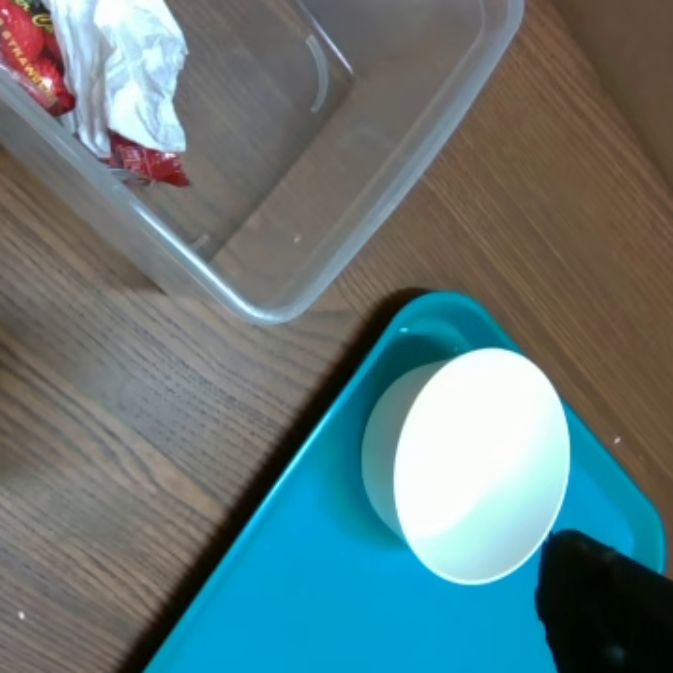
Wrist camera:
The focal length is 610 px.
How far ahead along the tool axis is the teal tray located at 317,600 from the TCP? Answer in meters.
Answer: 0.158 meters.
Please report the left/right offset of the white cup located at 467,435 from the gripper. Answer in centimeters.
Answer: Right: 12.2 centimeters.
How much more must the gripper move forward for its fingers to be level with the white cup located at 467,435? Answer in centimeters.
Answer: 21.4 centimeters.
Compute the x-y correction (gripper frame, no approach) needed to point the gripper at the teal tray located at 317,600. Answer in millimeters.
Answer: Right: 36 millimeters and down: 197 millimeters.
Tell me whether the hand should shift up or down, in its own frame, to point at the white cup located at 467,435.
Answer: Down.
